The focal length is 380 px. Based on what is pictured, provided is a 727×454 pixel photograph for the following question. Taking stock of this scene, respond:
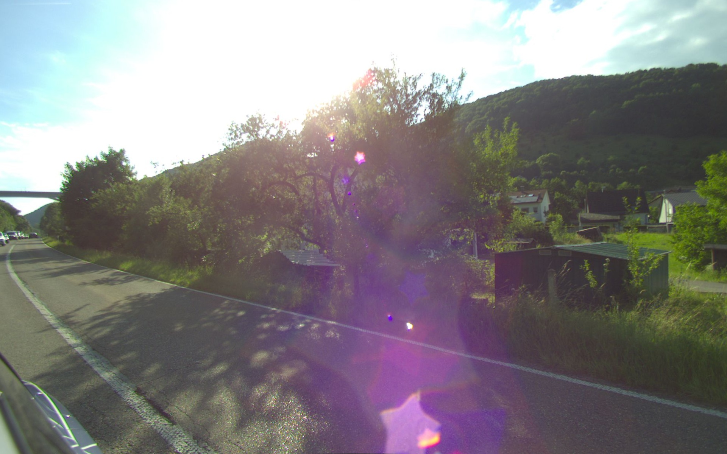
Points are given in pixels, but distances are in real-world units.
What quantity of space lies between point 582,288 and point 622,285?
2.10ft

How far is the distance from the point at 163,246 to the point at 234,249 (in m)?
9.27

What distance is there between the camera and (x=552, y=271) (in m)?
6.44

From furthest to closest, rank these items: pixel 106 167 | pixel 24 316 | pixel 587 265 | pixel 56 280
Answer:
pixel 106 167
pixel 56 280
pixel 24 316
pixel 587 265

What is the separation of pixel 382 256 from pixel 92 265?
16065 mm

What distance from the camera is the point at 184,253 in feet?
57.6

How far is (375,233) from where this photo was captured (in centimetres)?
814

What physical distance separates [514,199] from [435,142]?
2029mm

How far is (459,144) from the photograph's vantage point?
7.21 metres

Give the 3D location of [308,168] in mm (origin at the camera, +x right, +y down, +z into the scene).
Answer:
(-1809, -2054, 13931)

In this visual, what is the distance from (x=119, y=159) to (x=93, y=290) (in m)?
30.7

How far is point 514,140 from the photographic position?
24.0 feet

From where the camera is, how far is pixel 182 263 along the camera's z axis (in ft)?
54.5

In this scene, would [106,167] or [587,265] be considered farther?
[106,167]

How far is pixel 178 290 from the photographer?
9.43 metres

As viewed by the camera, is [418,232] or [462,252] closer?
[418,232]

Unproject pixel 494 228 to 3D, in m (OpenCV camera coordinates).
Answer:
(2.64, 0.05, 7.30)

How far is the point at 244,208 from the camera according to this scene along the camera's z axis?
40.4 ft

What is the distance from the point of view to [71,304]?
25.7 ft

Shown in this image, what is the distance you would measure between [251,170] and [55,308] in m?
6.62

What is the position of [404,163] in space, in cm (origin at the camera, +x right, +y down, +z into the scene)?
(91, -118, 738)

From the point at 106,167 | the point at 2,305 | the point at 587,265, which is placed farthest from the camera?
the point at 106,167

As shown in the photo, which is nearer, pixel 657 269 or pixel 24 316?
pixel 657 269
